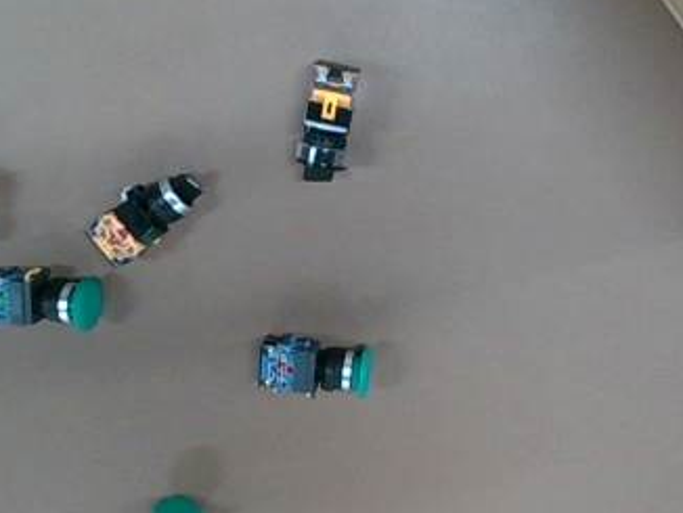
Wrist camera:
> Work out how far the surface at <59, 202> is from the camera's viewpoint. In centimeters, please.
Maybe 58.9 centimeters.
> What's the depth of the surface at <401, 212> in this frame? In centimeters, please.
Approximately 57.2 centimeters.
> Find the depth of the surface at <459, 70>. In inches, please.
21.5 inches.
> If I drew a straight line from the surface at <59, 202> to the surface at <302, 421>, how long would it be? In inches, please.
Around 9.2 inches, point to point.
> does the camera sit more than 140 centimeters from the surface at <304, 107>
no
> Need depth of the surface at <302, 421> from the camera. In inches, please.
Roughly 24.4 inches from the viewpoint.
